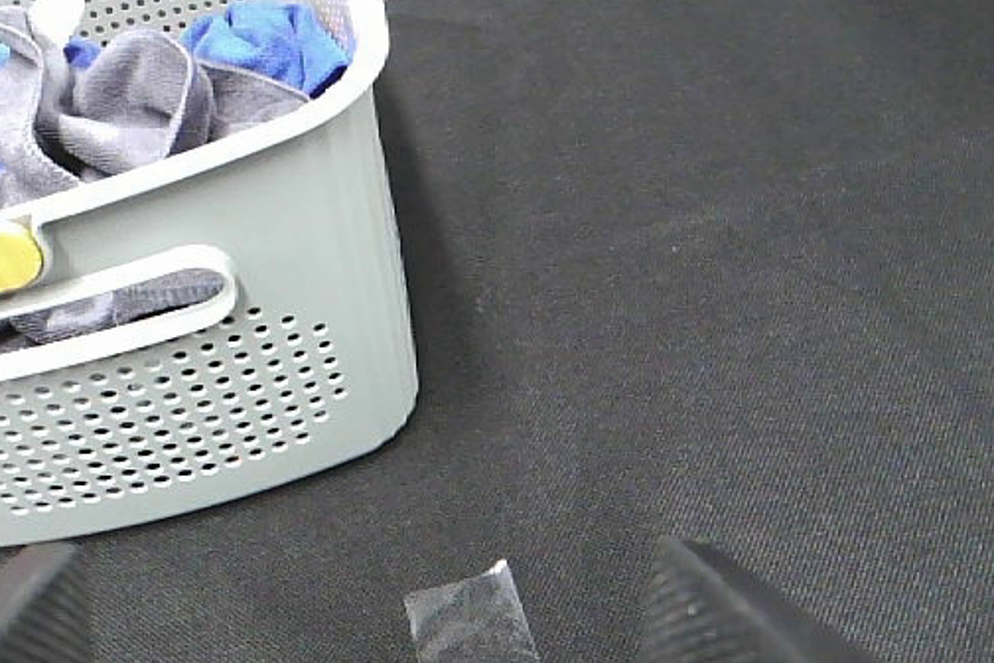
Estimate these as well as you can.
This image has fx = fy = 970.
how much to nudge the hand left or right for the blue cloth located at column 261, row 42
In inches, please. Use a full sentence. Laterally, the blue cloth located at column 261, row 42 lies away from the gripper tips by 1.9 in to the left.
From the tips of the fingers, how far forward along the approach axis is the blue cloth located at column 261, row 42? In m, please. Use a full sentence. Depth-wise, along the approach, the blue cloth located at column 261, row 42 lies in front of the fingers by 0.436 m.
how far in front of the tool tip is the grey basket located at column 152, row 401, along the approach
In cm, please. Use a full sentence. Along the gripper's pointing direction, the grey basket located at column 152, row 401 lies ahead of the fingertips by 23.4 cm.
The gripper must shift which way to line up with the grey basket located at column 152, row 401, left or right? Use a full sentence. Relative to the gripper, the grey basket located at column 152, row 401 is on the left.
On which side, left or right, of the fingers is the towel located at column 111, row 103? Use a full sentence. In the photo, the towel located at column 111, row 103 is found to the left of the gripper.
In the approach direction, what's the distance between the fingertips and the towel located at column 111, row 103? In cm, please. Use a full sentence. For the fingertips to be even with the towel located at column 111, row 103, the arm must advance 39.9 cm.
